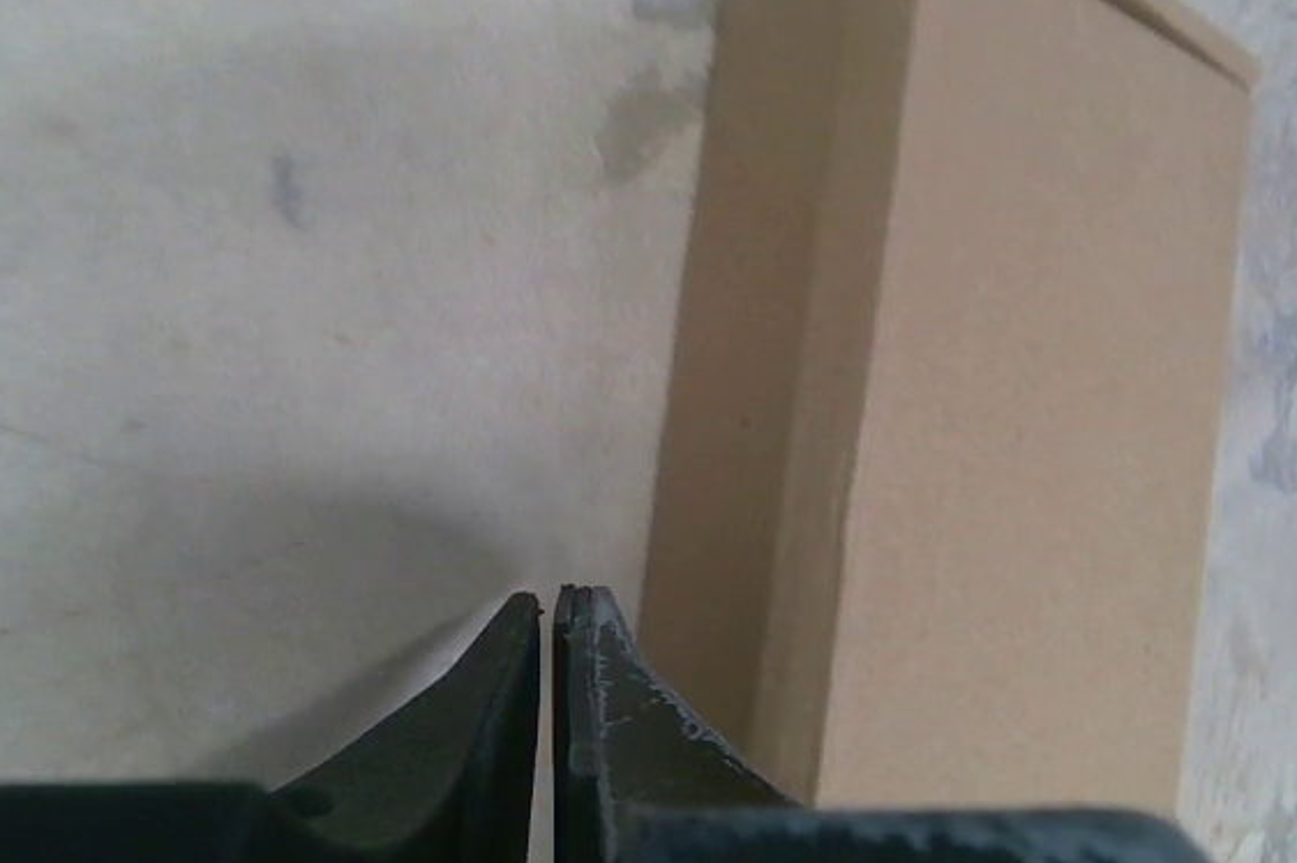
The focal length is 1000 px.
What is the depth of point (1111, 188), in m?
0.158
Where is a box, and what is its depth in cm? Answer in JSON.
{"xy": [942, 432], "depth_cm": 14.2}
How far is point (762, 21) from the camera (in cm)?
16.4
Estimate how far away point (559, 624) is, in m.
0.152
